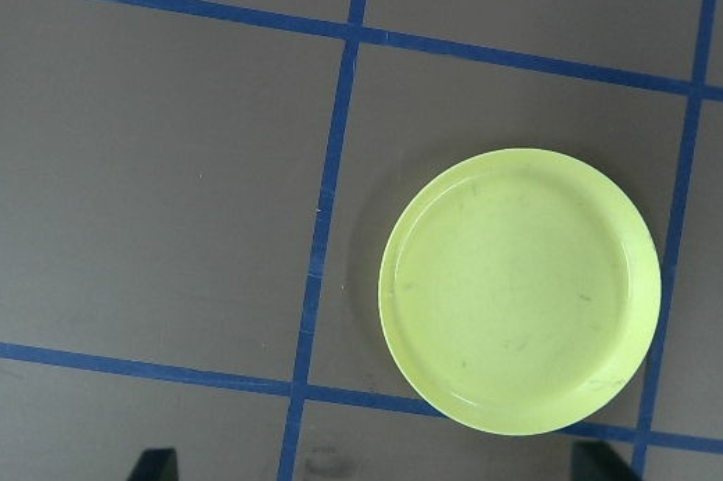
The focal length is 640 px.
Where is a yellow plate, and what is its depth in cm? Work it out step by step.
Position in the image: (520, 288)
Endpoints: (418, 392), (620, 190)
Size in pixels = sqrt((620 - 418)**2 + (392 - 190)**2) = 286 px
Real size ~ 18.5 cm
Distance = focal length * real size / size in pixels = 640 * 18.5 / 286 = 41.4 cm
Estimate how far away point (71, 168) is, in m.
0.411
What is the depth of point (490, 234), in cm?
42.3
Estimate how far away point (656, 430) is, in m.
0.437
